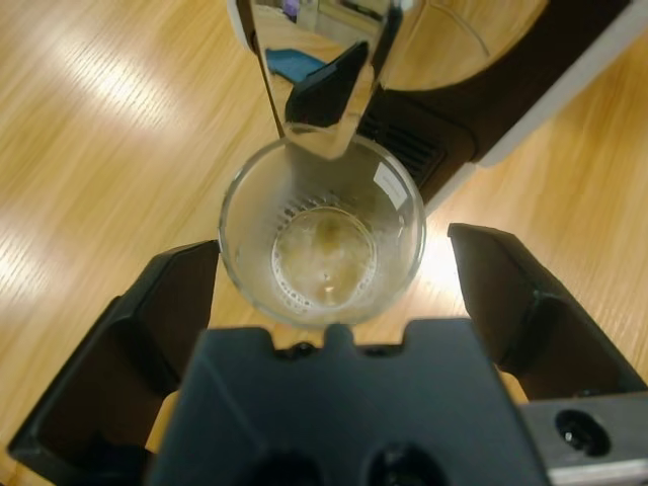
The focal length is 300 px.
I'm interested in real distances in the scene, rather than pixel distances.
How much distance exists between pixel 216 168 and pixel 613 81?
336mm

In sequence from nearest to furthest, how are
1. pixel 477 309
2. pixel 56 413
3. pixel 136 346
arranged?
pixel 56 413 → pixel 136 346 → pixel 477 309

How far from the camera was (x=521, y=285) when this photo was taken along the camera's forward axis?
0.078 m

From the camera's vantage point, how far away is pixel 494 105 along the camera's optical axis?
0.080 m

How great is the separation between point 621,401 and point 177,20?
1.125 ft

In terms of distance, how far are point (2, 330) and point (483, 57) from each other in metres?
0.306

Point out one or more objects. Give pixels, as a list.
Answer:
- small clear glass tumbler [322,231]

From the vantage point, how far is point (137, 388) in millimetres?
77

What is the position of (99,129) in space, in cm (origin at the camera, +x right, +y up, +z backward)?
(-17.5, 10.1, -22.5)

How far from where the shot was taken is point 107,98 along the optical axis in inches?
9.03

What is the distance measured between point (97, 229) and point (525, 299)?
0.841ft

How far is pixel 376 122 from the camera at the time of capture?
0.106 m

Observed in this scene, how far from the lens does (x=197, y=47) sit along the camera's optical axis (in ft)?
0.785

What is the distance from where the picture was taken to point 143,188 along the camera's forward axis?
0.218 m

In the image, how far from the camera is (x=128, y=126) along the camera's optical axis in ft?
0.741

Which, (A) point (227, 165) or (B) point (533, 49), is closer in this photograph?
(B) point (533, 49)

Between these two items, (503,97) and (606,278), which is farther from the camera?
(606,278)

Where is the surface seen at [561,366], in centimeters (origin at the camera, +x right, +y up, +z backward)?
(5.5, -2.5, -7.1)
